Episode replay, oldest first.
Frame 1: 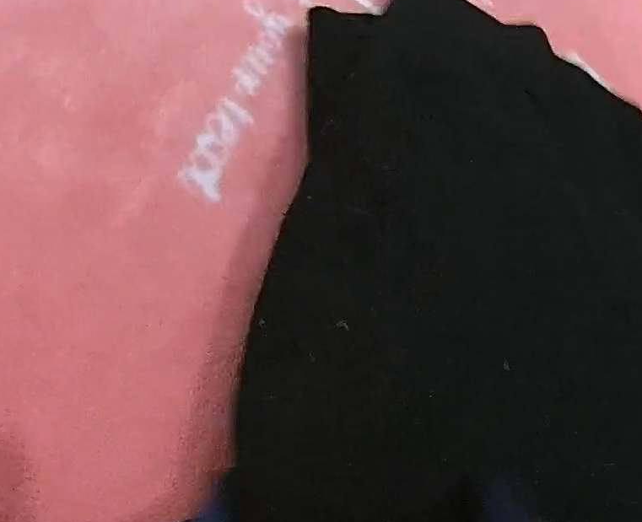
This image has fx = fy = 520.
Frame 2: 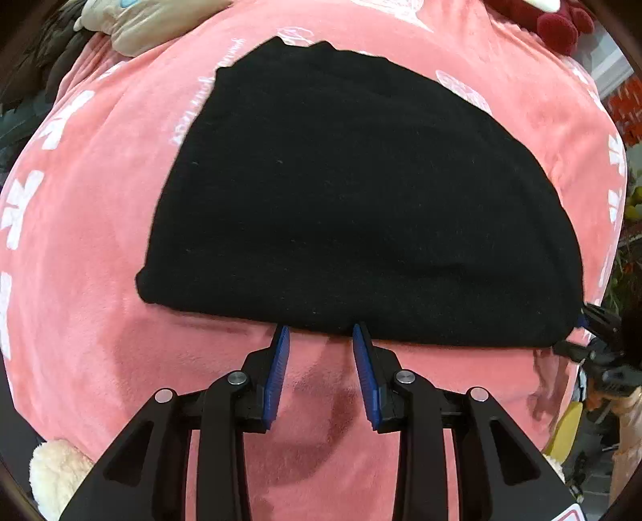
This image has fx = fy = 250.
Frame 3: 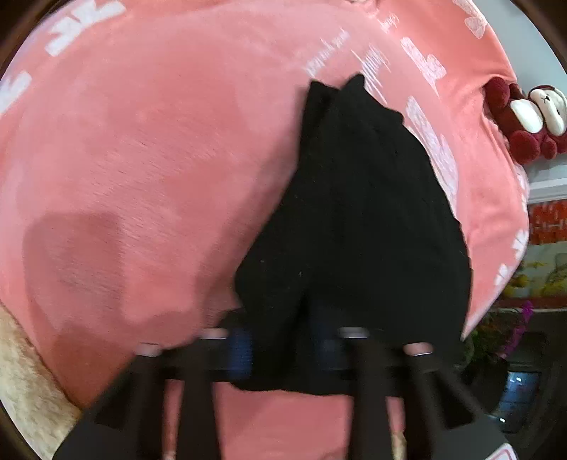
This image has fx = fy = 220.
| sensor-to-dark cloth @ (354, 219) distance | 150 mm |
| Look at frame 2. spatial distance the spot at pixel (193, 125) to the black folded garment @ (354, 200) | 122 mm |
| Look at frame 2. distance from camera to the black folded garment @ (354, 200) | 134 mm |
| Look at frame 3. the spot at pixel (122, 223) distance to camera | 97 mm |
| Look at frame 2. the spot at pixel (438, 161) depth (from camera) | 159 mm |
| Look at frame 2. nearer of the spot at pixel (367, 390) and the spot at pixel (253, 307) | the spot at pixel (367, 390) |
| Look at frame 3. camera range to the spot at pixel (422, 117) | 268 mm |
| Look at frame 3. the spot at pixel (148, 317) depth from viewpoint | 99 mm |
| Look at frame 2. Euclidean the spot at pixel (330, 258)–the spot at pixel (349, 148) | 74 mm |
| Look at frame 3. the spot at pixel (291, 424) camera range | 138 mm |
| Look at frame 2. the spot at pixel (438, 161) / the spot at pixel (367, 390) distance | 162 mm |
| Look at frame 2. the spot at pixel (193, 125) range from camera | 133 mm |
